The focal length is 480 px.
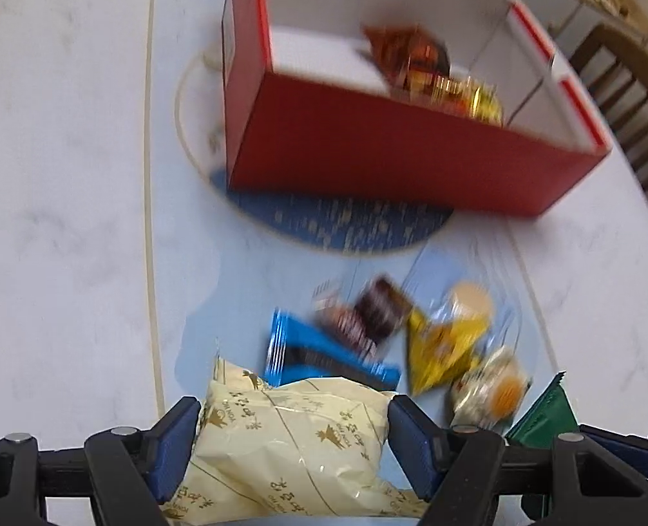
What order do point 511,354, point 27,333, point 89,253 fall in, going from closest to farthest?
point 27,333
point 89,253
point 511,354

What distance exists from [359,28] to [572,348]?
0.353 metres

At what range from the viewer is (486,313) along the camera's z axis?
0.318m

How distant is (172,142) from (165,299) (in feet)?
0.392

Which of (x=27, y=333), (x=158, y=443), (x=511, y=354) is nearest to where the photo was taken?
(x=158, y=443)

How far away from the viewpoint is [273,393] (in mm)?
136

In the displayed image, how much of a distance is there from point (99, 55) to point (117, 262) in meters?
0.196

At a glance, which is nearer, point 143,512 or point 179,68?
point 143,512

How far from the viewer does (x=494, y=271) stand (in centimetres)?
36.5

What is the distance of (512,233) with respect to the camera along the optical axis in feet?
1.292

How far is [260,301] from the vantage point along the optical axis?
286mm

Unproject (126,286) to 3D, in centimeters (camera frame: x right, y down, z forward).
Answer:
(-11.3, 1.3, 26.1)

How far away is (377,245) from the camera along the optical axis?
33.6cm

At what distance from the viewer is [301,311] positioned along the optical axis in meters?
0.292

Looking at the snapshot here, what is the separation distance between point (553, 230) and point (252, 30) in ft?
1.048

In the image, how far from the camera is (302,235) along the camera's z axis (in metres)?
0.319

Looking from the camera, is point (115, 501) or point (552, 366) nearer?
point (115, 501)

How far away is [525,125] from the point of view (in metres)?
0.417

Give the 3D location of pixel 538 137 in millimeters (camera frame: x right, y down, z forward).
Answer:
(142, -84, 290)

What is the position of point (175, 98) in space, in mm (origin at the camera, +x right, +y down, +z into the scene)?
(-111, -127, 341)

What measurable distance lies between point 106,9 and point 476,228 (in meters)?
0.383

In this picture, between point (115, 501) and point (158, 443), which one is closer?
point (115, 501)

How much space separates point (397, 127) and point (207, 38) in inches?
8.54
